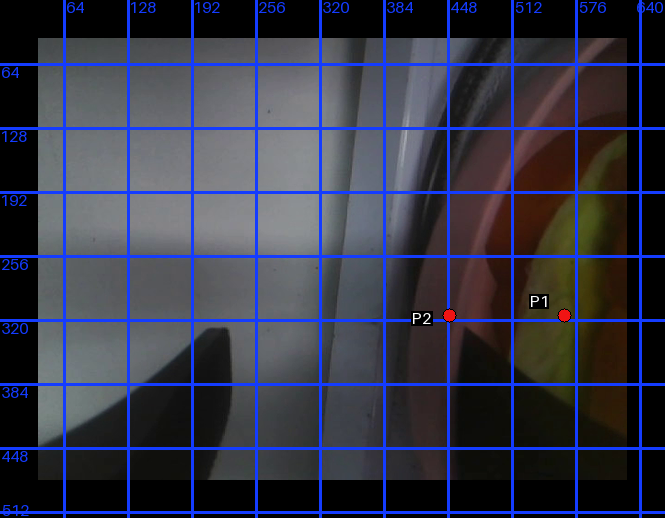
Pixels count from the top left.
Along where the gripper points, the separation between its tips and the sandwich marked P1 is 1.7 cm.
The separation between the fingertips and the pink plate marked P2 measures 3.2 cm.
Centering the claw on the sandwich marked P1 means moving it 6.9 cm right and 0.3 cm up.
